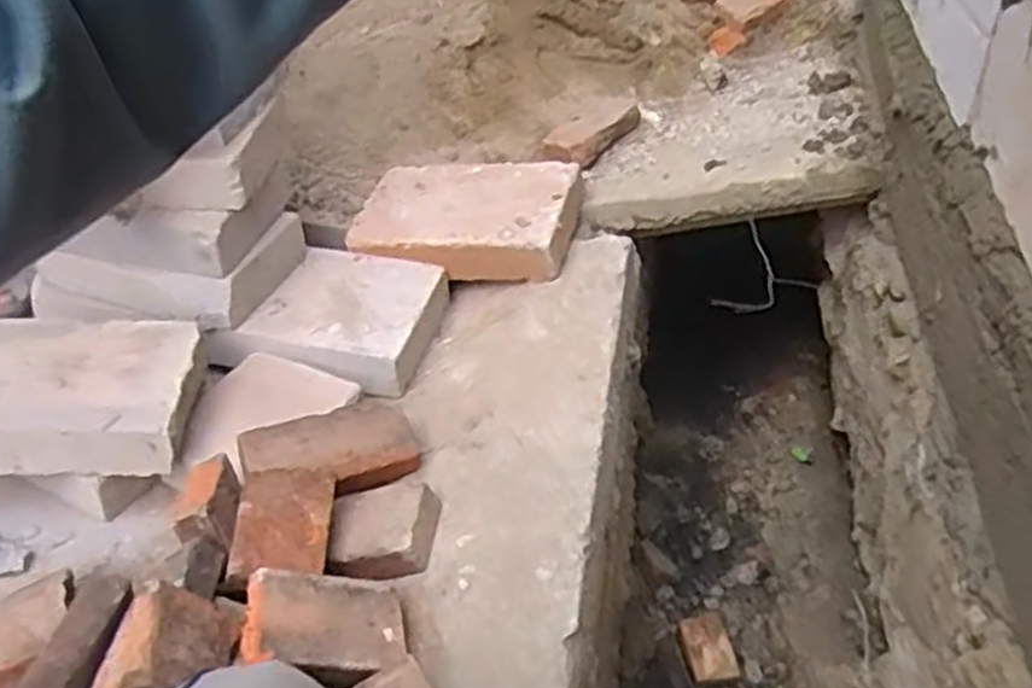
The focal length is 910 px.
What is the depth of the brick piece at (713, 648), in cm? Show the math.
Opposite edges: (700, 613), (725, 684)
Real size ~ 10.1 cm
Apparent size = sqrt((725 - 700)**2 + (684 - 613)**2) = 75 px
Depth = focal length * real size / apparent size = 910 * 10.1 / 75 = 122.5 cm
